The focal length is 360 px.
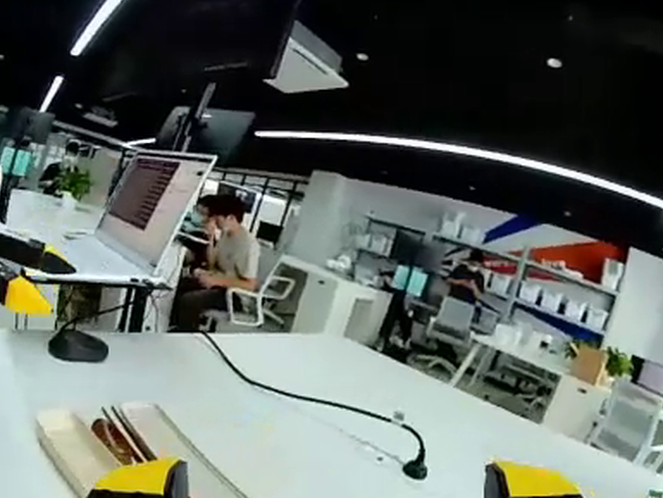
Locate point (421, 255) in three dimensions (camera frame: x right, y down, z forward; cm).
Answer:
(98.3, 6.3, 391.6)

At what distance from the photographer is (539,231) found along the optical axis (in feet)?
14.425

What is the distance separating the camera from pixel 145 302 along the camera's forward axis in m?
0.773

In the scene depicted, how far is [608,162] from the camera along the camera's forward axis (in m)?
2.855

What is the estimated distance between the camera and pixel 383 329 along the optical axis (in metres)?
4.155

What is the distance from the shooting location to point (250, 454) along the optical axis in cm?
37.8

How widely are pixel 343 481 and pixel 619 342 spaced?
4720 millimetres

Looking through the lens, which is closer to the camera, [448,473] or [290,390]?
[448,473]

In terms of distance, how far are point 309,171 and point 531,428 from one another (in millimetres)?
5566

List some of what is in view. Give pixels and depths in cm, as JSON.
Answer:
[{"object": "utensils", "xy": [123, 441], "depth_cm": 29.2}, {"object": "desk", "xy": [343, 390], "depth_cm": 70.1}, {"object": "small puck", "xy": [414, 469], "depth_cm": 42.0}]

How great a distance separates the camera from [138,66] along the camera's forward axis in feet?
2.258

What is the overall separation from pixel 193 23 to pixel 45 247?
582 millimetres

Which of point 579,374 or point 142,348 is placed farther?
point 579,374

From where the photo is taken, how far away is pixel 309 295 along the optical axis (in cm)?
348.0

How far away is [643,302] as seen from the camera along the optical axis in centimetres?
332.0

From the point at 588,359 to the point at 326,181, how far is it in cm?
450.1

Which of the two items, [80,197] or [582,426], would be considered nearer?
[582,426]

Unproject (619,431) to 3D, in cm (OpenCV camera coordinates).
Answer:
(195.5, 113.8, 162.9)
